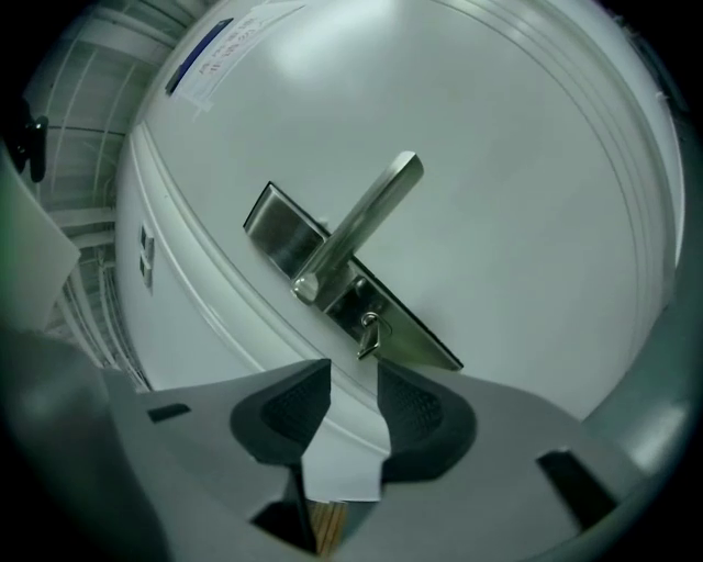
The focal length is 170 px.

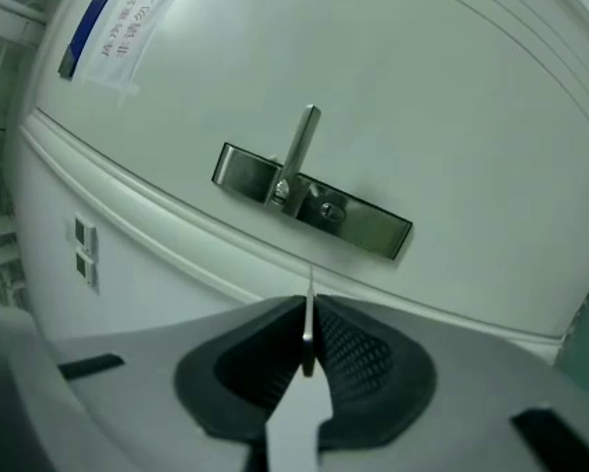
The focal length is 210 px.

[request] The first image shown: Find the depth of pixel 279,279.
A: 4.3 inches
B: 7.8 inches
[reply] B
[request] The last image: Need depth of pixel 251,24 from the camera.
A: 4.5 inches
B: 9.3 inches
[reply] B
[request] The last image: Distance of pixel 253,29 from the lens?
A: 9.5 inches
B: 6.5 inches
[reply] A
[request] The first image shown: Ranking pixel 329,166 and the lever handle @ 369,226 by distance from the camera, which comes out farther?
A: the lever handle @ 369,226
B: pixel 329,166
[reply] B
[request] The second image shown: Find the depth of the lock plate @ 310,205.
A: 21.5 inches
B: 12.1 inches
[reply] B
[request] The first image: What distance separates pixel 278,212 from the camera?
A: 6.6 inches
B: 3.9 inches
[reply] A
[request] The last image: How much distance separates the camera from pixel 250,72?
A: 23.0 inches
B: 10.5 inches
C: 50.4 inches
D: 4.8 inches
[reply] B
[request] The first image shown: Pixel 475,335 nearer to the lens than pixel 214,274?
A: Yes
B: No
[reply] A
